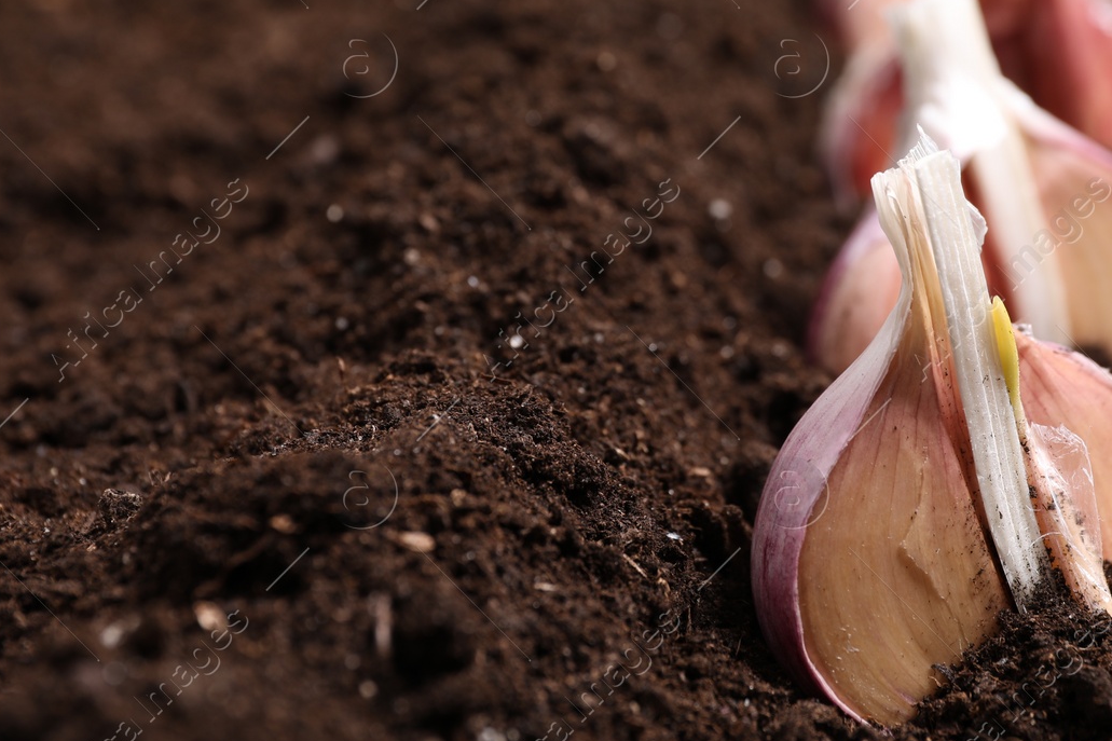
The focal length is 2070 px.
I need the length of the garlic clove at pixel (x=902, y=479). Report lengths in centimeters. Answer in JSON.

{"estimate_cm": 4.6}

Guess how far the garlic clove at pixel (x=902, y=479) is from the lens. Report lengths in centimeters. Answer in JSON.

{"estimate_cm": 16.9}

